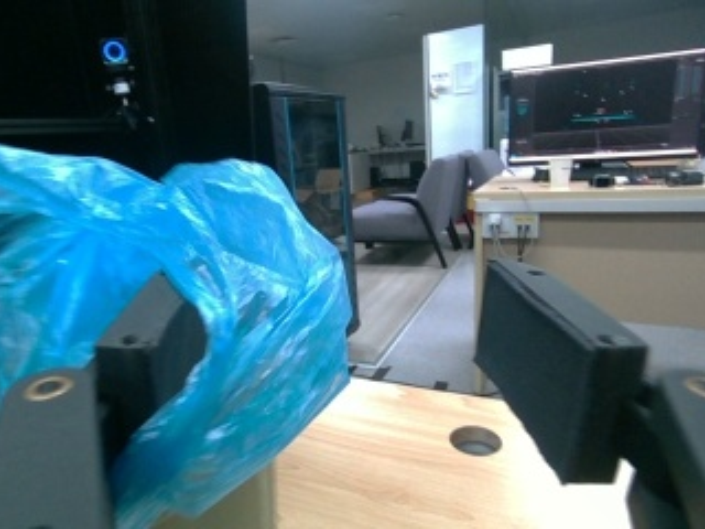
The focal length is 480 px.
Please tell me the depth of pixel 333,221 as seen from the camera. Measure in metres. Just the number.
2.03
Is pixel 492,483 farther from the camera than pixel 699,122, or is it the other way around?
pixel 699,122
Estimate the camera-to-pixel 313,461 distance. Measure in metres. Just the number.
0.47
